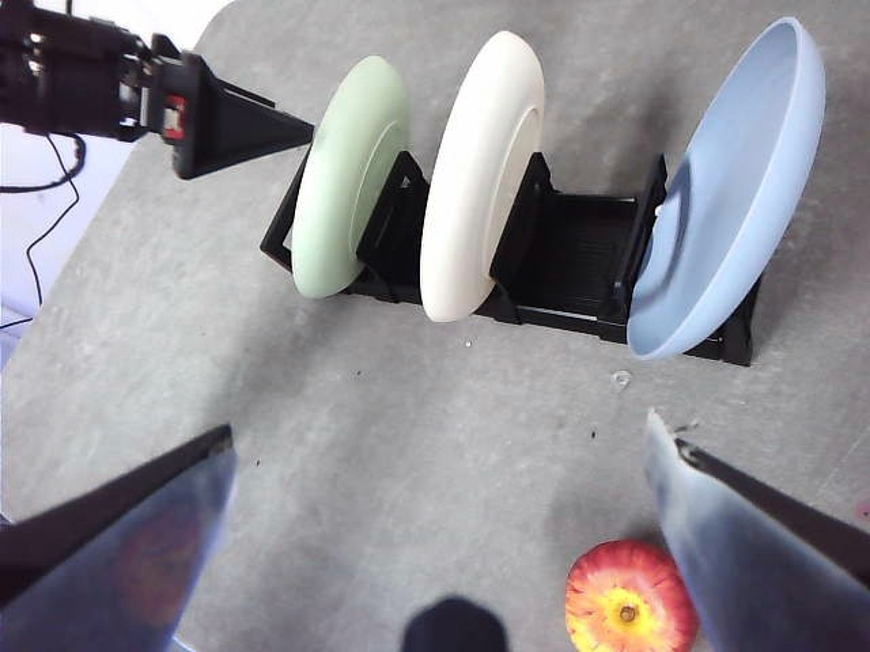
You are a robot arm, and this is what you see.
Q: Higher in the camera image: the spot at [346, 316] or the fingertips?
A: the spot at [346, 316]
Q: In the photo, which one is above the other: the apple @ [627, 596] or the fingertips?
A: the fingertips
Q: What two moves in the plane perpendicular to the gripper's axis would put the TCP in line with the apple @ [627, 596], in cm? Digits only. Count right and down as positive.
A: (9.5, 17.7)
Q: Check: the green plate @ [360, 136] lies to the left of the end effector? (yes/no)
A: yes
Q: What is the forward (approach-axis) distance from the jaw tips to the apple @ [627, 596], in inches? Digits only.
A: 5.2
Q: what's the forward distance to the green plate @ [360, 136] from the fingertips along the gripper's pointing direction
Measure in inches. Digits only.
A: 13.5
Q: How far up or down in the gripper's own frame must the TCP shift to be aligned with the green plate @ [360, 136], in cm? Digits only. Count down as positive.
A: -3.9
